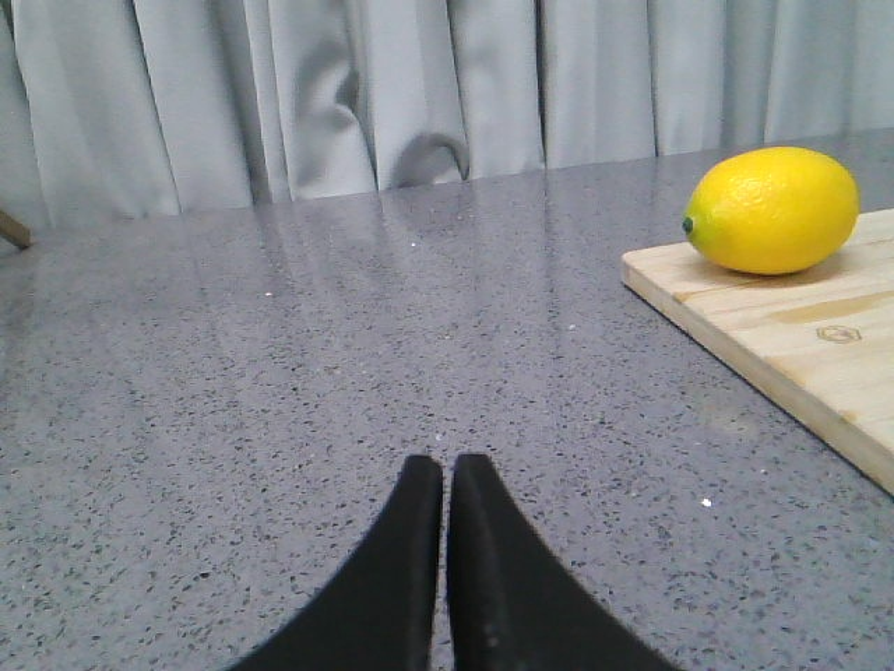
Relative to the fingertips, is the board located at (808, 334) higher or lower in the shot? Higher
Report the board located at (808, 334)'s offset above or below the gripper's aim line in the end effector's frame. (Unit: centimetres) 4.0 centimetres down
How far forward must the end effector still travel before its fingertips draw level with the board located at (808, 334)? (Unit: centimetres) 16.8 centimetres
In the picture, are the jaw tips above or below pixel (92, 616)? Above
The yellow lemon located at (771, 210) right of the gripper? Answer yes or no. Yes
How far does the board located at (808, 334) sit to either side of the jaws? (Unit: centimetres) 15.3 centimetres to the right
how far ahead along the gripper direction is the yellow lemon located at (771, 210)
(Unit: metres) 0.217 metres
